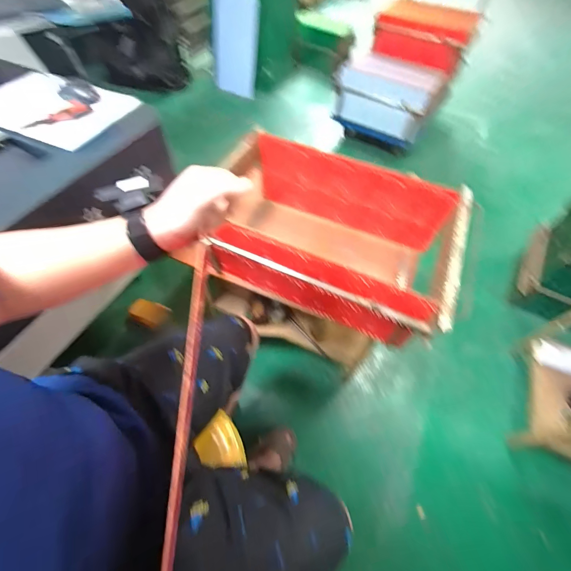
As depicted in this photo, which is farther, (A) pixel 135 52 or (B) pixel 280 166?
(A) pixel 135 52

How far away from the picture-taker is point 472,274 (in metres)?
1.518

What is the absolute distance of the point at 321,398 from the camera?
43.80 inches

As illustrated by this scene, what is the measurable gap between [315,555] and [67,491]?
0.374m

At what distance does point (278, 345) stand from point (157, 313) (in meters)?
0.519

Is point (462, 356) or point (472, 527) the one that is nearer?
point (472, 527)

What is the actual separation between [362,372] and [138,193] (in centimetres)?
109.7

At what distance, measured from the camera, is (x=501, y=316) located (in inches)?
53.38

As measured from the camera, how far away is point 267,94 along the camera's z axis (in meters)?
2.449

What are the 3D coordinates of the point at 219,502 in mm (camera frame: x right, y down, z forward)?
(-99, 325, 445)

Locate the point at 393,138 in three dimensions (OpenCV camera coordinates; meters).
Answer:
(0.676, -0.921, 1.858)

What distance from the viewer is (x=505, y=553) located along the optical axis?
0.936 m

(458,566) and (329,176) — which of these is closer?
(329,176)

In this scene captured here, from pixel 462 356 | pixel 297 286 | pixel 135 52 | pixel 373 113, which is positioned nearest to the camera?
pixel 297 286

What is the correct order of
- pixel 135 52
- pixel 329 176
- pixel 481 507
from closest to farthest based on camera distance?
pixel 329 176
pixel 481 507
pixel 135 52

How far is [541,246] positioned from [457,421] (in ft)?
3.067

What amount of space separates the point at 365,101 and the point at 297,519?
2038 mm

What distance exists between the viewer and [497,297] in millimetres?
1402

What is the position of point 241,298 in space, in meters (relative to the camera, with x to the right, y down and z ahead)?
(-0.163, 0.049, 1.102)

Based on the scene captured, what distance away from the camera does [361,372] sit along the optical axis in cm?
120.8

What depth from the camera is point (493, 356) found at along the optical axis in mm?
1280

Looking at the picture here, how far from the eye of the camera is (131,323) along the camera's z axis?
1.313m

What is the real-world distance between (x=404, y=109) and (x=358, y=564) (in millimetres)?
2021
